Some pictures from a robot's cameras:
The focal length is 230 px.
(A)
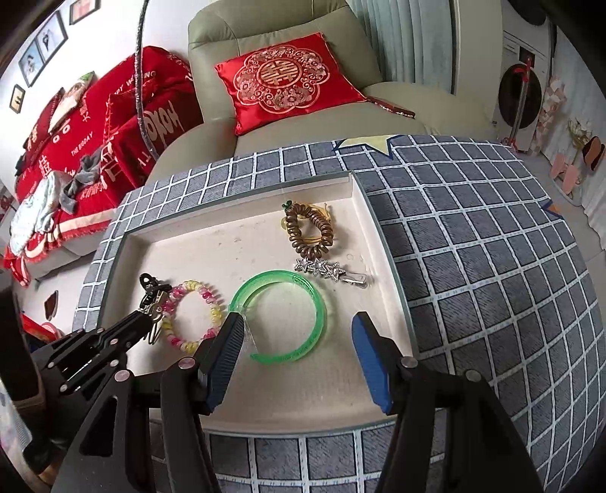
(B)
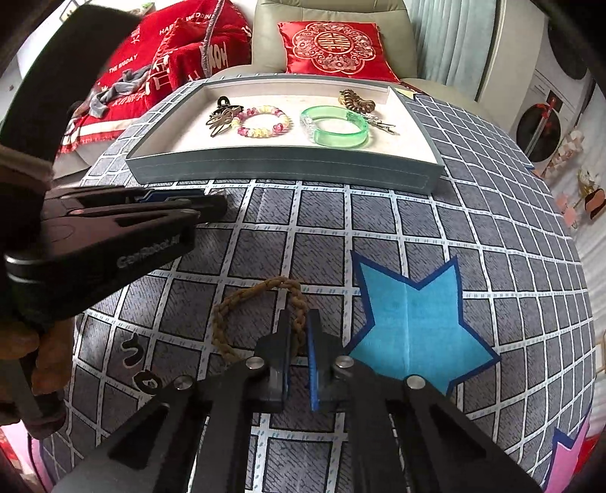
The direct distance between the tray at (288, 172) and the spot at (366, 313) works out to 12.2cm.
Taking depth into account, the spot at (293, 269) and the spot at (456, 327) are 11.7cm apart.
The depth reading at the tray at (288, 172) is 17.9cm.
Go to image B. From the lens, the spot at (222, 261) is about 14.9cm away.
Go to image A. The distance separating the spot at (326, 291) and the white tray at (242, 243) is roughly 10.1cm.
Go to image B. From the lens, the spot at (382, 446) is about 4.1cm away.
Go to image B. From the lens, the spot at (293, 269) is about 14.6cm away.
